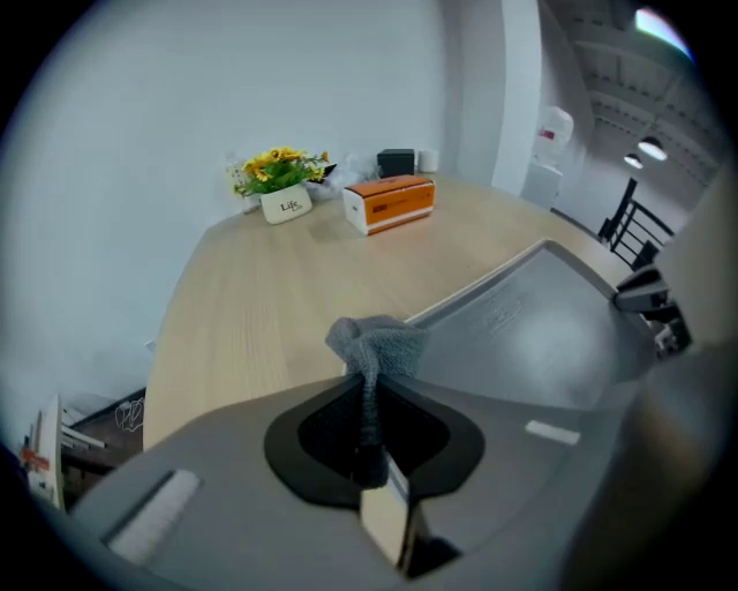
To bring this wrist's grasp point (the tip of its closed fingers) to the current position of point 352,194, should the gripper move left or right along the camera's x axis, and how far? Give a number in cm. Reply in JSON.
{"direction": "left", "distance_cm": 3.7}

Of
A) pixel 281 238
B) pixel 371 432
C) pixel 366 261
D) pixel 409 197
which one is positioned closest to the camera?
pixel 371 432

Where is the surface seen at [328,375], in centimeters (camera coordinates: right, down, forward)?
(-3.7, 7.5, 14.5)

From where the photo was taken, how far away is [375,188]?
27.2 cm

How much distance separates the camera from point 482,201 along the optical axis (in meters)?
0.403

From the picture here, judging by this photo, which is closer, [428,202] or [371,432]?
[371,432]

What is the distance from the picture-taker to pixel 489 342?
137 mm

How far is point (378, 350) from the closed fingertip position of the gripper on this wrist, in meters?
0.015

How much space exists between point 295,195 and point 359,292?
13.17 inches

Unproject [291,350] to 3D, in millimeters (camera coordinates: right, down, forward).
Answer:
(-80, 60, 165)

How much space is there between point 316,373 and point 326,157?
45.4 centimetres

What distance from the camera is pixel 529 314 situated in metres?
0.148

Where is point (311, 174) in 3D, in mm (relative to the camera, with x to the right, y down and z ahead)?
(-142, -291, 370)

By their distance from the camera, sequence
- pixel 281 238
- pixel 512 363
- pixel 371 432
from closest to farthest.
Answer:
pixel 371 432 → pixel 512 363 → pixel 281 238

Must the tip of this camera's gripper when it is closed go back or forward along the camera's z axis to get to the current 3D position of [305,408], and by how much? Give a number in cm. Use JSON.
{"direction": "back", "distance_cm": 4.9}

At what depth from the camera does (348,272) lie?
239mm

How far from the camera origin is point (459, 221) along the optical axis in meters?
0.325

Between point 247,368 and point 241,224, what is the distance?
490 mm

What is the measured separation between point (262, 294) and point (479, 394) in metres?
0.275

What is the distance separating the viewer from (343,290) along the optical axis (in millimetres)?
217

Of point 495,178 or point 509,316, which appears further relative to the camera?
point 495,178

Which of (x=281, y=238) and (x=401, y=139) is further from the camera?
(x=401, y=139)

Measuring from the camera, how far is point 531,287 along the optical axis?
0.171m

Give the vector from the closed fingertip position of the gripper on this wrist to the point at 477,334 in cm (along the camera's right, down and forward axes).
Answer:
(9.3, -1.4, 3.4)

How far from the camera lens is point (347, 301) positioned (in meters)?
0.203

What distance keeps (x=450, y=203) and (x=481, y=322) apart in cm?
36.4

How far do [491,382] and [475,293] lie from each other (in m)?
0.090
